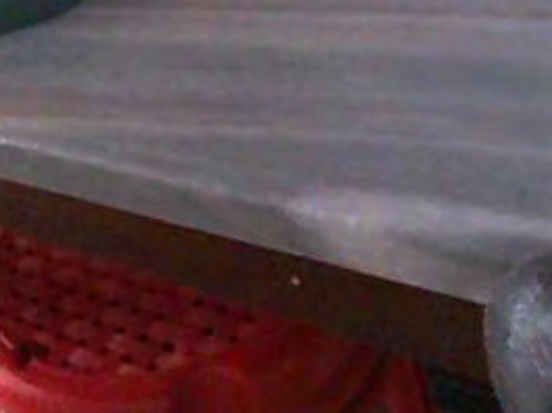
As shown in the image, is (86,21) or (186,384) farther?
(186,384)

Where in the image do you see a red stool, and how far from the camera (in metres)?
[192,401], 0.449 metres

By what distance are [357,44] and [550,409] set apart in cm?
14.1

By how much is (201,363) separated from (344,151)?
281 mm

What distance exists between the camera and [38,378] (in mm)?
482

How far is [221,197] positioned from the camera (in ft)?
0.620

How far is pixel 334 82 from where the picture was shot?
8.09 inches

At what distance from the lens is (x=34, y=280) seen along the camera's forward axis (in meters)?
0.507

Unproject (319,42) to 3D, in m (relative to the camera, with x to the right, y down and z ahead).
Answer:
(0.011, -0.041, 0.220)

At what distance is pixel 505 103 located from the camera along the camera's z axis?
188 mm

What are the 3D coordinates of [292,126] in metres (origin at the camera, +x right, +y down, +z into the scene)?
(0.003, -0.018, 0.196)

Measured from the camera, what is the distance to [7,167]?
22.7cm

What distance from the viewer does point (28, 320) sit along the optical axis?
494mm

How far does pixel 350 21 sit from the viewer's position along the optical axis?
225 mm

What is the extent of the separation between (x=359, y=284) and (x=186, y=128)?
0.056 m

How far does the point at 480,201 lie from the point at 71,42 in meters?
0.134

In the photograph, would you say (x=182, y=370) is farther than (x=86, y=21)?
Yes
